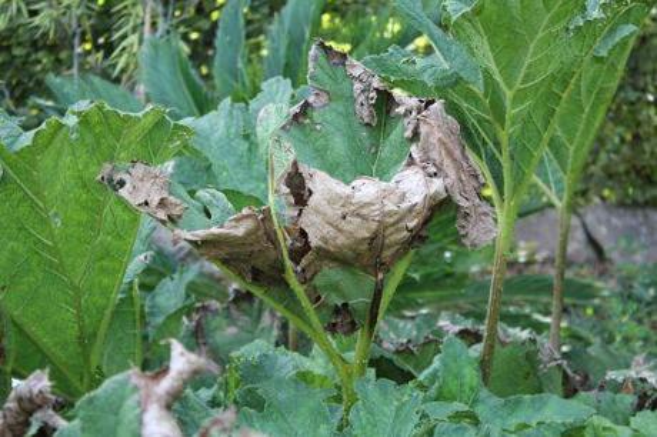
camera range to the curled dry leaf at x=336, y=203 (meters) = 2.6
object length the small dried leaf fragment at x=453, y=172 (meters) = 0.2
depth of the tall green stalk at x=497, y=287 (meters) = 3.0
range to the small dried leaf fragment at x=453, y=172 (meters) = 2.7
